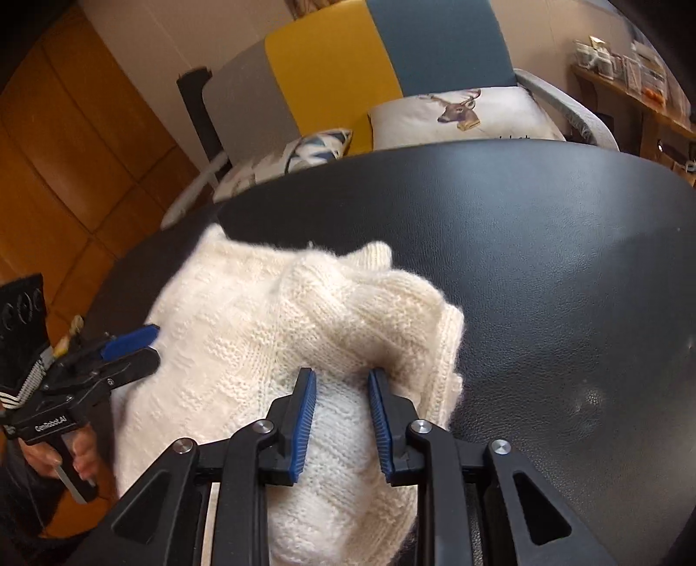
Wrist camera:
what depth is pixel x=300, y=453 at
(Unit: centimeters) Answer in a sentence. Pixel x=300, y=453 has a depth from the camera of 7.4 centimeters.
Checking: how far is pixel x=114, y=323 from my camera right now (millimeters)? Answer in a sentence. The distance between the lens and pixel x=114, y=323 is 447 millimeters.
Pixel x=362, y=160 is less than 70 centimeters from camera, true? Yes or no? yes
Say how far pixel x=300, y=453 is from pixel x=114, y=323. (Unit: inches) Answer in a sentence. The distance separating pixel x=300, y=453 and pixel x=114, y=323 is roughly 25.0 inches.
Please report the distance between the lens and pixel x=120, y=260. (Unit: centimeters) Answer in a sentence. Pixel x=120, y=260 sits 79.6 centimeters from the camera.
